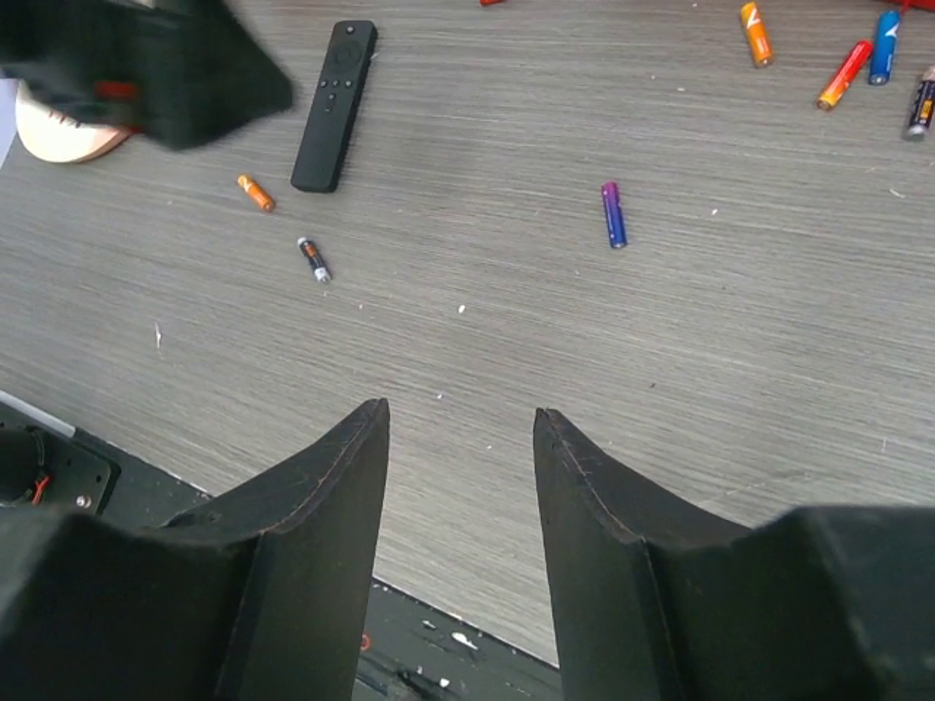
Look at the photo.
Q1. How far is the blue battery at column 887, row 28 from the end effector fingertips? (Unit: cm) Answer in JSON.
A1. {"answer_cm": 36.6}

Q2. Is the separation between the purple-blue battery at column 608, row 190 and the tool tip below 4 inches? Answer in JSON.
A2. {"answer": false}

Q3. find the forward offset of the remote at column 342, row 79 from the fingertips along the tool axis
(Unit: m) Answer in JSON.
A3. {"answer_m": 0.382}

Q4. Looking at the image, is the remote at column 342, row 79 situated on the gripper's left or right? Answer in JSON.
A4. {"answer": "left"}

